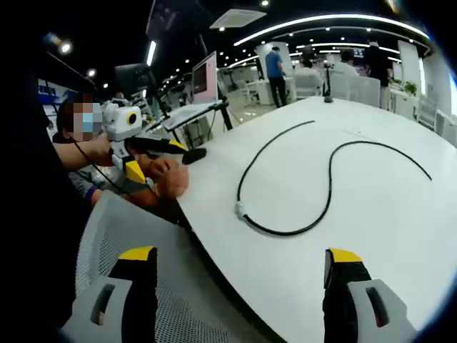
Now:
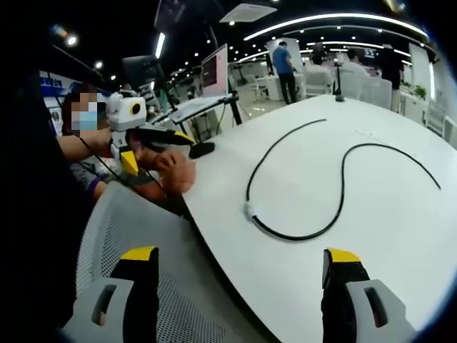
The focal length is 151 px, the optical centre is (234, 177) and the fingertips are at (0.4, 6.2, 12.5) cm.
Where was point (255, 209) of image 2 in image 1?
[246, 209]
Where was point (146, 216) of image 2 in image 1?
[141, 222]
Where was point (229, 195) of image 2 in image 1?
[221, 197]
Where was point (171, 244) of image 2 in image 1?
[167, 250]
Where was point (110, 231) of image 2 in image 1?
[106, 238]
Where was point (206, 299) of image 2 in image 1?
[202, 301]
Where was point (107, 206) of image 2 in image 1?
[102, 214]
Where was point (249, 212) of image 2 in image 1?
[240, 212]
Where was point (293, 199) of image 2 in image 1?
[282, 197]
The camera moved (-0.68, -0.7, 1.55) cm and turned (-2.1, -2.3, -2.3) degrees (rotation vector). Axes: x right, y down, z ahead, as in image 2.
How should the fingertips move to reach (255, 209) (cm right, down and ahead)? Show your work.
Same point in image 1: (246, 209)
Lens distortion: small
Corrected for the turn = (246, 209) rotated by (2.1, 2.3, 2.3) degrees = (251, 204)
Disparity in y = 204 − 209 = -5 px, too small to triangulate
Depth by eye ≈ 28.3 cm
Right of the camera ≈ 4.1 cm
Down from the camera ≈ 6.1 cm
Offset = (right, down, depth) − fingertips = (4.1, 6.1, 28.3) − (0.4, 6.2, 12.5) = (3.7, -0.1, 15.8) cm
Is that point where the fingertips would close? no
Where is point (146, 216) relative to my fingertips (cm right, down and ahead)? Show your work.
Same point in image 1: (141, 222)
Lens distortion: too large to triangulate
Depth by eye ≈ 24.9 cm
Right of the camera ≈ -16.9 cm
Down from the camera ≈ 7.4 cm
Offset = (right, down, depth) − fingertips = (-16.9, 7.4, 24.9) − (0.4, 6.2, 12.5) = (-17.3, 1.2, 12.4) cm
Is that point where the fingertips would close? no
